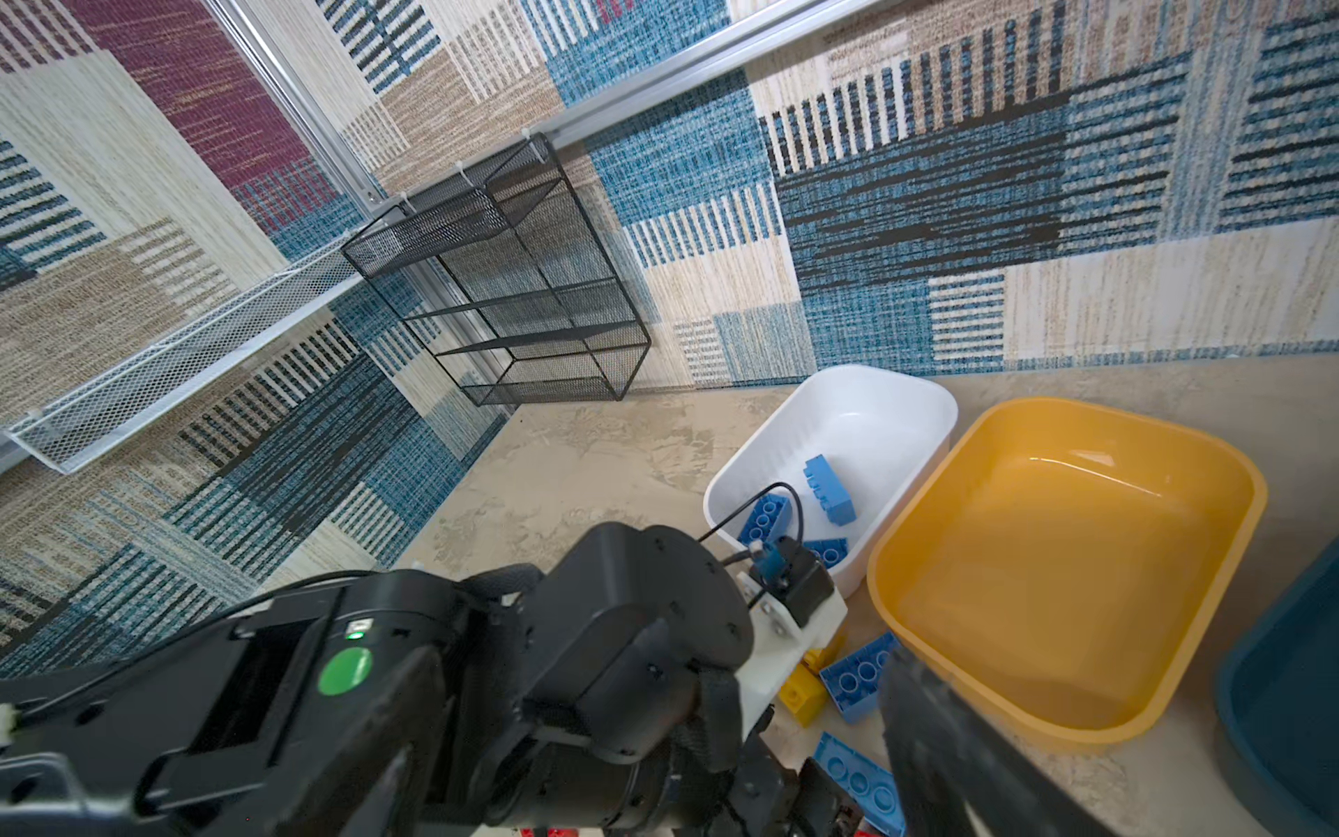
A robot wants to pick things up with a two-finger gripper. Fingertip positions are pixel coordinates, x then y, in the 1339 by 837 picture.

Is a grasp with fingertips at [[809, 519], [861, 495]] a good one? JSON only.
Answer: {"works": true}

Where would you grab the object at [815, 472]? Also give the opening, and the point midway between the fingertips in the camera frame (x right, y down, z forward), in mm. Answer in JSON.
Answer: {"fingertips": [[809, 506], [850, 489]], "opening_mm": 45, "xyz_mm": [173, 82, 485]}

